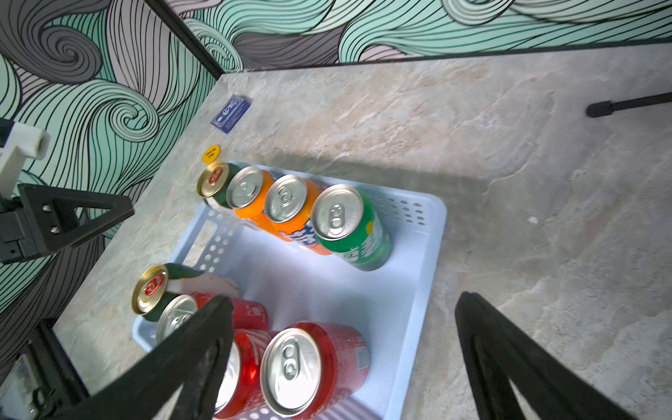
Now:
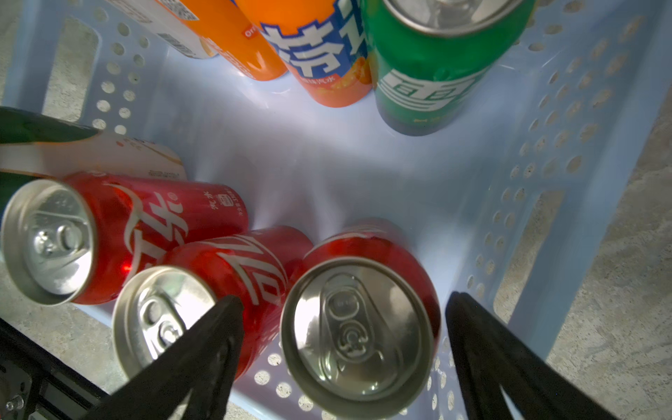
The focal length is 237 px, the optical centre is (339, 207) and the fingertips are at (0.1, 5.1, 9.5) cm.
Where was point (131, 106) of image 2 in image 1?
[220, 256]
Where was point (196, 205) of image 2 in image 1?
[240, 312]
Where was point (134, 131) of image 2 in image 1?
[218, 269]
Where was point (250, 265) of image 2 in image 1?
[258, 343]
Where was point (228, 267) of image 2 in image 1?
[249, 343]
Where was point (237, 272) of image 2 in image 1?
[252, 346]
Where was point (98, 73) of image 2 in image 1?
[210, 242]
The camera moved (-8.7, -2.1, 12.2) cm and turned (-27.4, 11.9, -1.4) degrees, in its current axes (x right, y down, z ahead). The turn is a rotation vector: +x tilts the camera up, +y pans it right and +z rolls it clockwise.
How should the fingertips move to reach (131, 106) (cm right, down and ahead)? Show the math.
Match in image 1: (220, 256)
Lens distortion: small, but non-square pixels can throw off triangulation
Depth ≈ 21.5 cm
Right of the camera ≈ -19.0 cm
Down from the camera ≈ -8.6 cm
From the fingertips = (right, down, depth) - fingertips = (-19.0, -8.6, 21.5) - (0.1, 5.1, 9.5) = (-19.1, -13.7, 12.0) cm
Between the fingers? no
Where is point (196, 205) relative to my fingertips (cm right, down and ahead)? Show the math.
Match in image 1: (240, 312)
Lens distortion: small, but non-square pixels can throw off triangulation
Depth ≈ 16.4 cm
Right of the camera = (x - centre x) × depth / focal length = (196 - 339) × 16.4 / 237 = -9.9 cm
Down from the camera = (y - centre y) × depth / focal length = (205 - 207) × 16.4 / 237 = -0.1 cm
From the fingertips = (right, down, depth) - fingertips = (-9.9, -0.1, 16.4) - (0.1, 5.1, 9.5) = (-10.0, -5.2, 6.9) cm
Between the fingers? no
